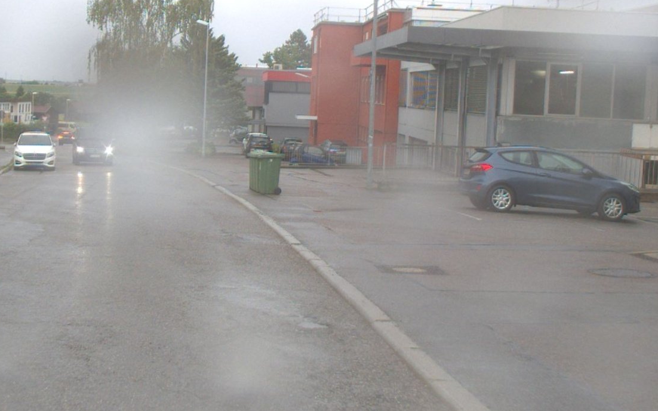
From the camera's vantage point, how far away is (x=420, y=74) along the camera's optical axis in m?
51.9

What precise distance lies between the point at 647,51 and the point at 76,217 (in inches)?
994

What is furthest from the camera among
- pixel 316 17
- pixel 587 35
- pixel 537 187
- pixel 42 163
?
pixel 316 17

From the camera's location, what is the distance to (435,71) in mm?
48410

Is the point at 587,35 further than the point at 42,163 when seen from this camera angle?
No

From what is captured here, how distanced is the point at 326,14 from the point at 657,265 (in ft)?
194

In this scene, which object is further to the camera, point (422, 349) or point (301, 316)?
point (301, 316)

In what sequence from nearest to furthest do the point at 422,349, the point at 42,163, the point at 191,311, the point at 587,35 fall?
the point at 422,349, the point at 191,311, the point at 587,35, the point at 42,163

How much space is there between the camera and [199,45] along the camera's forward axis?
66.2 metres

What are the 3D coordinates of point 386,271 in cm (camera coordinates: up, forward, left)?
(-72, 1120, -65)

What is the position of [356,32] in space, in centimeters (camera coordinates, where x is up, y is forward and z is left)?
(1200, 7008, -196)

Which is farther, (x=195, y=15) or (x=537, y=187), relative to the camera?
(x=195, y=15)

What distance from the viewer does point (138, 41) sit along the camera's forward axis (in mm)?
68293

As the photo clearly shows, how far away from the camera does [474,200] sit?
2311 cm

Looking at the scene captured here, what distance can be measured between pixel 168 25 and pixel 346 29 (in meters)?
12.9

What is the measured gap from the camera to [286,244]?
1435 cm

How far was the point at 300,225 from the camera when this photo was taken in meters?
16.7

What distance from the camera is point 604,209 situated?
71.8ft

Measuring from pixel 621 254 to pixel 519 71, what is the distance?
2344 centimetres

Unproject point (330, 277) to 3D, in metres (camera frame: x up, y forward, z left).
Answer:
(-0.76, 10.78, -0.01)

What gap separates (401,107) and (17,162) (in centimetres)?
2486

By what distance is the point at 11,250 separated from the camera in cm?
1292

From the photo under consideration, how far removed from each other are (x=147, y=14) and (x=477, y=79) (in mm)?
31184
